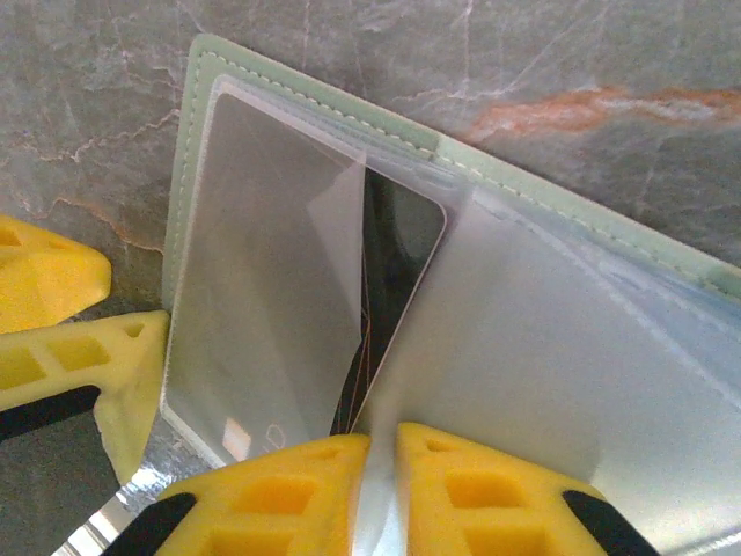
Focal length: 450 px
What left/right and up/down correction puts the small sage-green fold-over card holder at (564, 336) dead ahead of the jaws?
Answer:
right by 3.0 cm / up by 3.2 cm
Estimate how far from the lens the small sage-green fold-over card holder is.
Answer:
7.3 cm
